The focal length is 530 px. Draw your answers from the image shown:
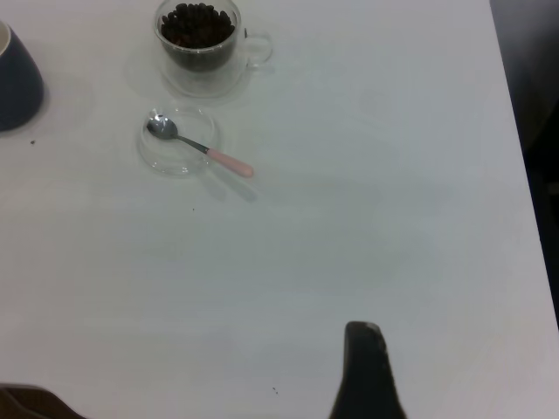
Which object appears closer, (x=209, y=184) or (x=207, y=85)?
(x=209, y=184)

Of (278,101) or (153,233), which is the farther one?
(278,101)

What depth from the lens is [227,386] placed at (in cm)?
43.6

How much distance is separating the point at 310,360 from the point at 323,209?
146 millimetres

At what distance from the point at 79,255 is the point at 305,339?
216 millimetres

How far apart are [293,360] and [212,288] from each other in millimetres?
95

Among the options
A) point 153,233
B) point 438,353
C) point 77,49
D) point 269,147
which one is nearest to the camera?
point 438,353

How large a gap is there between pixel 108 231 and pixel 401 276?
0.896 ft

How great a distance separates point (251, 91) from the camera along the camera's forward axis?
58.2 cm

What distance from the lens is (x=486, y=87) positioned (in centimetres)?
59.4

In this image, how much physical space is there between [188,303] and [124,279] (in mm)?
62

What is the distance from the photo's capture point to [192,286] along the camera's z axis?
475 millimetres

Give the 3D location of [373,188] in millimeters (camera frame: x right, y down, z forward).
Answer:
(98, -26, 529)

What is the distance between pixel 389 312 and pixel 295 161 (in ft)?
0.584

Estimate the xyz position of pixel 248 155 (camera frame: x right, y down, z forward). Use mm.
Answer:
(-27, -60, 543)

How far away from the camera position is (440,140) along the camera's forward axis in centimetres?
55.9

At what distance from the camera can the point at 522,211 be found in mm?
522

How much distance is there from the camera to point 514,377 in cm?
44.7

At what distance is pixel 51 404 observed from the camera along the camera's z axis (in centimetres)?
41.8

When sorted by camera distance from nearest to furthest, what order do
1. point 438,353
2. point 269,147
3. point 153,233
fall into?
point 438,353 < point 153,233 < point 269,147

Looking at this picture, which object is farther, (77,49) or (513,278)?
(77,49)

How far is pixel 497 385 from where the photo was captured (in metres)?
0.443

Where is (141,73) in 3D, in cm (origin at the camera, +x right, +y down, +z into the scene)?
(-14.6, -15.5, 58.7)
